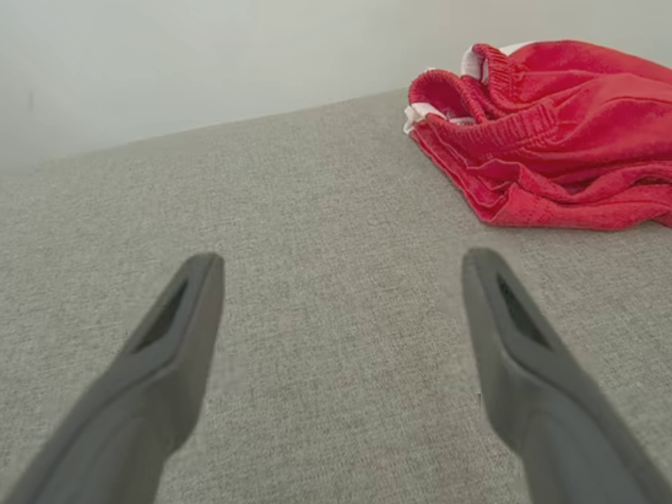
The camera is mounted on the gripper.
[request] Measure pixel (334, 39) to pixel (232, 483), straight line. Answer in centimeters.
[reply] 47.3
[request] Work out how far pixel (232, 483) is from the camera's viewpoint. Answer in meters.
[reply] 0.181
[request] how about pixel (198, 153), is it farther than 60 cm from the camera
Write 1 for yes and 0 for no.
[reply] 0
